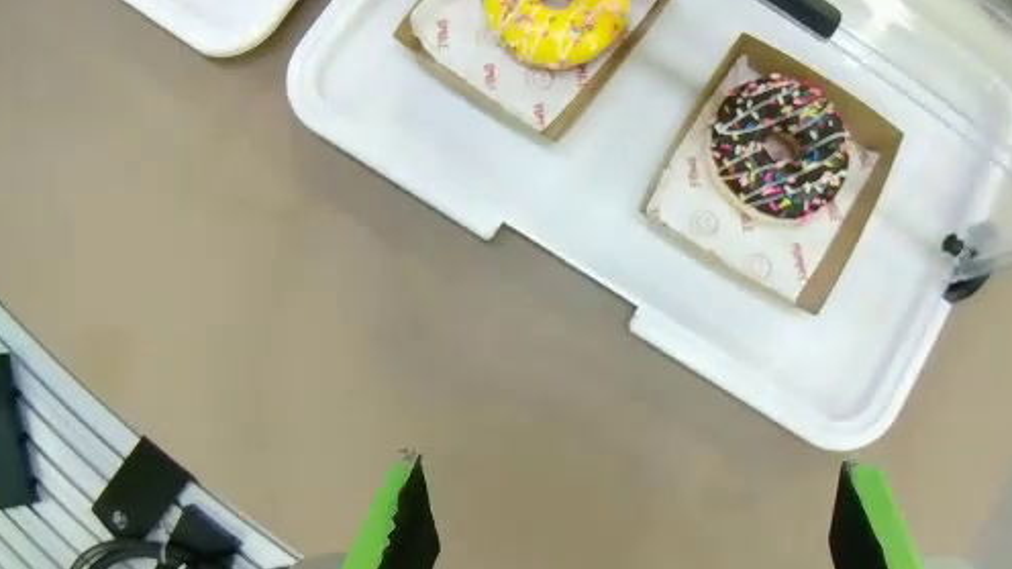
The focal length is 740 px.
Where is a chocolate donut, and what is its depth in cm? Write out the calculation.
Position in the image: (776, 137)
Edges: (747, 84), (811, 213)
Span in the image = sqrt((811 - 747)**2 + (213 - 84)**2) = 144 px
True span ~ 9.1 cm
Depth = focal length * true span / span in the image = 740 * 9.1 / 144 = 46.8 cm
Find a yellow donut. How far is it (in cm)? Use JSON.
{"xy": [545, 35], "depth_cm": 44.6}
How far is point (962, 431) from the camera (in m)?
0.486
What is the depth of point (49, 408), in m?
0.564
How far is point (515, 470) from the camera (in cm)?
45.6
